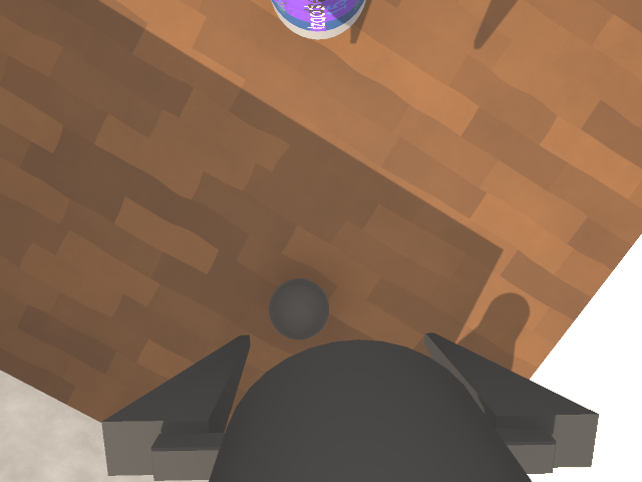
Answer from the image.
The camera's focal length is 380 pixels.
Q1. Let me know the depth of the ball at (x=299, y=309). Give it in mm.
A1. 245

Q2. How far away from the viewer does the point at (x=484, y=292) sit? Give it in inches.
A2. 11.2

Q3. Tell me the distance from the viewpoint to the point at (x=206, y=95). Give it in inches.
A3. 10.3

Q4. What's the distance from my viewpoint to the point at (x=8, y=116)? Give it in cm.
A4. 26.8

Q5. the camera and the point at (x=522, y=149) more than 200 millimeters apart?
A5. Yes

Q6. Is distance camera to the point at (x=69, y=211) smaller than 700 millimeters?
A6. Yes

